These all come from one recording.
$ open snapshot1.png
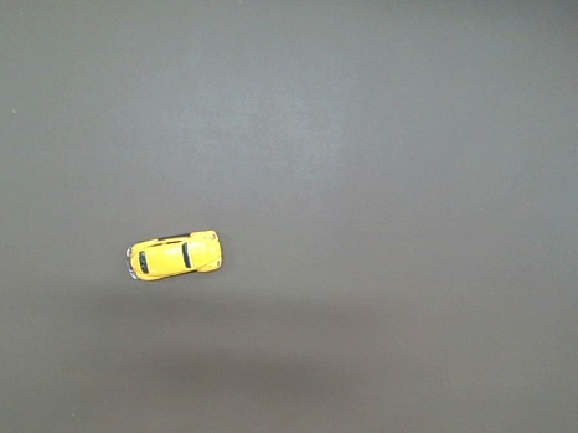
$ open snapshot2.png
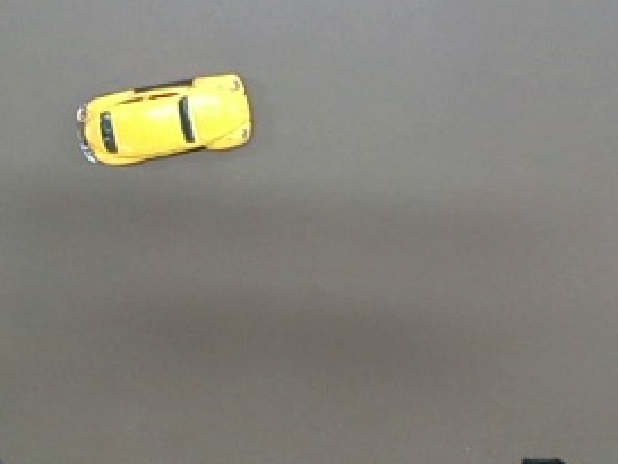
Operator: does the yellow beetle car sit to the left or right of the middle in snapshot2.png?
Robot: left
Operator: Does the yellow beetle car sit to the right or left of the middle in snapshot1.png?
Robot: left
